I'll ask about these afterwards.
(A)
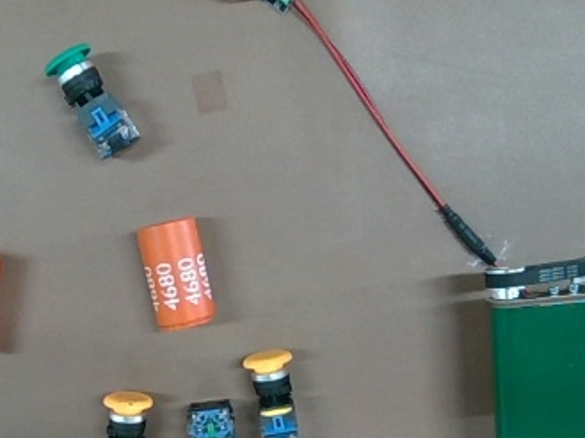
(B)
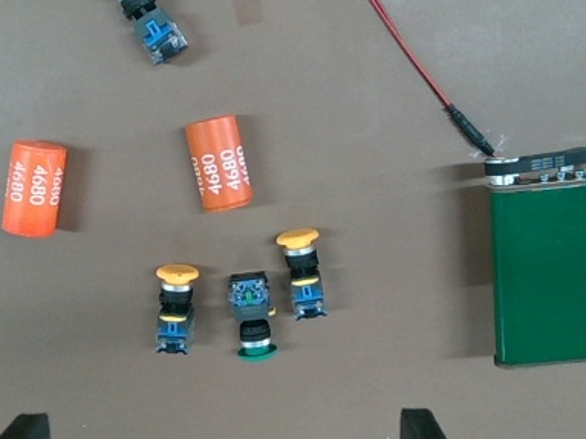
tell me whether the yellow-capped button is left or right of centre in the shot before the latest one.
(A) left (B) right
A
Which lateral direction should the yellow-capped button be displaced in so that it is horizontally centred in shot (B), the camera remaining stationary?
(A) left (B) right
B
